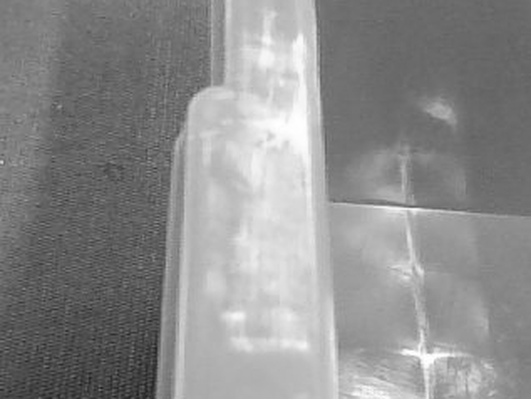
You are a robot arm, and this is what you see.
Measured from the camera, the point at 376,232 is 33.5 cm away.
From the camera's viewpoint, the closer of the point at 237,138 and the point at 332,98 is the point at 237,138.
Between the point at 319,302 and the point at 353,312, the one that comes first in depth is the point at 319,302.
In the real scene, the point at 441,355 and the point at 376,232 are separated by 5.8 cm, point to point.
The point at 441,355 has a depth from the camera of 30.5 cm.
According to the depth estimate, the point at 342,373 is 29.7 cm from the camera.
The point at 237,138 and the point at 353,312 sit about 20.3 cm from each other.
